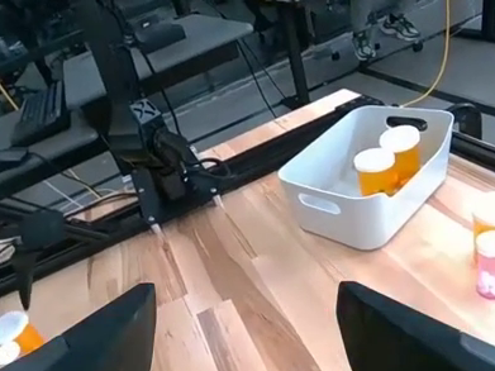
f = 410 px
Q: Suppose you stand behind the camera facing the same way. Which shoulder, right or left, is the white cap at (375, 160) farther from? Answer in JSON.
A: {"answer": "left"}
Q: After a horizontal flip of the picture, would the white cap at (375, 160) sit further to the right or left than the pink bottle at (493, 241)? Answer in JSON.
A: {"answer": "right"}
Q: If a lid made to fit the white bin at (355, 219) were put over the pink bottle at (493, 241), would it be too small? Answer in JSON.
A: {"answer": "no"}
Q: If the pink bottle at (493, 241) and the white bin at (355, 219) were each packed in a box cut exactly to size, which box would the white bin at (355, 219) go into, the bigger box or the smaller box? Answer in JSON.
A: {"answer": "the bigger box"}
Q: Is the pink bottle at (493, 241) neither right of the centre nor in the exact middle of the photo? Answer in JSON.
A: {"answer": "no"}
